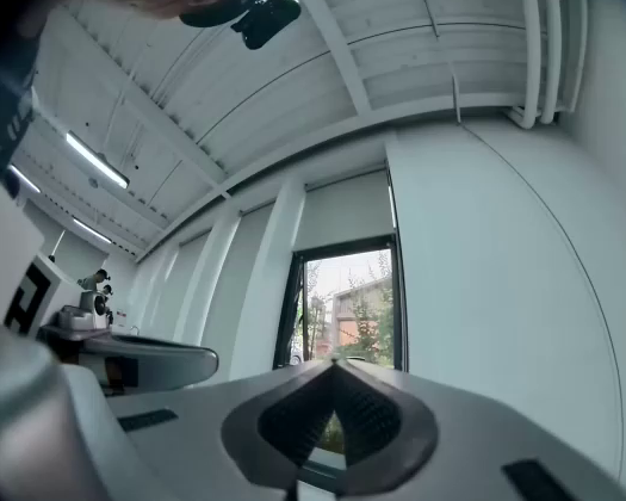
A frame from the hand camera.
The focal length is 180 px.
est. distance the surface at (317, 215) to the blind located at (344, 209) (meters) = 0.22
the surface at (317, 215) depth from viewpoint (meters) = 1.41
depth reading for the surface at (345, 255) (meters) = 1.24
